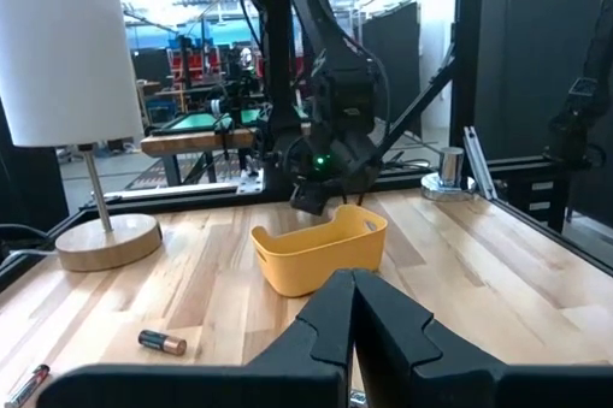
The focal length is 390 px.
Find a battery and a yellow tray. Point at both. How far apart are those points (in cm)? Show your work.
Battery: pixel (171, 344), depth ≈ 36.4 cm
Yellow tray: pixel (302, 254), depth ≈ 40.1 cm
Difference across the image ≈ 14.6 cm
Depth difference = 40.1 - 36.4 = 3.7 cm
Total distance = √(difference across the image² + depth difference²) = √(14.6² + 3.7²) = 15.1 cm
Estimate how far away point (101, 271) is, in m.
0.528
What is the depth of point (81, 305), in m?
0.453
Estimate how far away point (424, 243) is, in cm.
53.8
